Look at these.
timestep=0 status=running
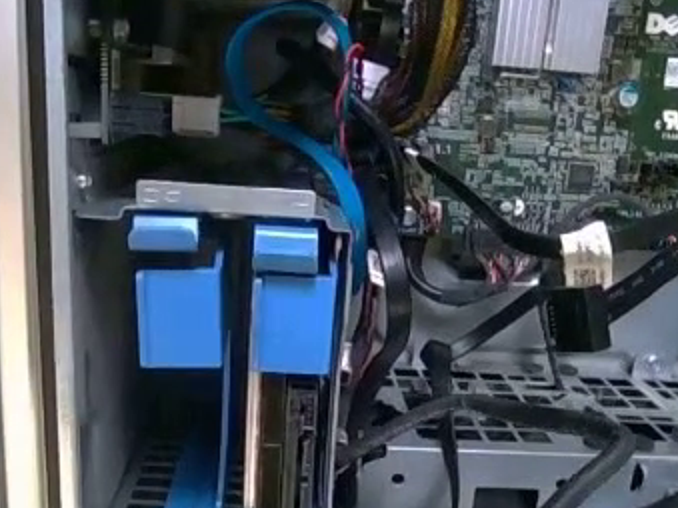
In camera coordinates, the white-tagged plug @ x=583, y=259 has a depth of 217 millimeters.
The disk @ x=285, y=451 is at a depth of 217 millimeters.
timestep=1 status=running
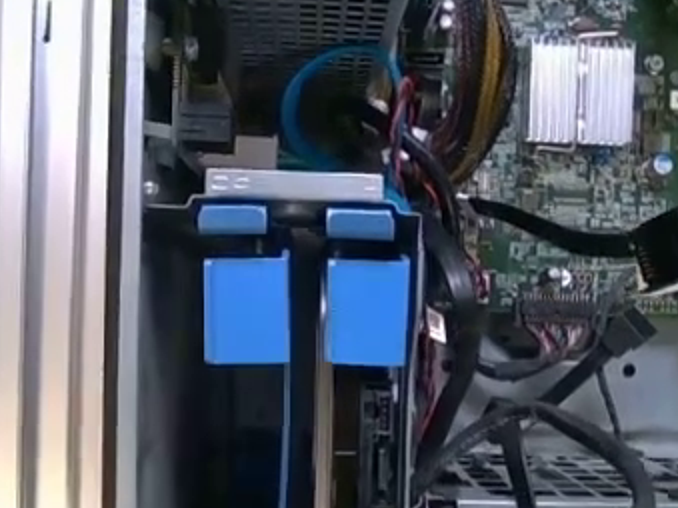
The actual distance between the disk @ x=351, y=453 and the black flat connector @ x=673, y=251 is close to 91 millimeters.
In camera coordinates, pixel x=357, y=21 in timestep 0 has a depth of 312 millimeters.
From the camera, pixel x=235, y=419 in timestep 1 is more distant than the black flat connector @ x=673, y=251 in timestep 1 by 178 millimeters.
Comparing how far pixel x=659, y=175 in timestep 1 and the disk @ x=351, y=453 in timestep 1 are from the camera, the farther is pixel x=659, y=175 in timestep 1.
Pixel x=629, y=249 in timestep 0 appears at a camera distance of 341 millimeters.
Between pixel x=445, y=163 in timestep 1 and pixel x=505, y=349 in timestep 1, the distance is 99 millimeters.
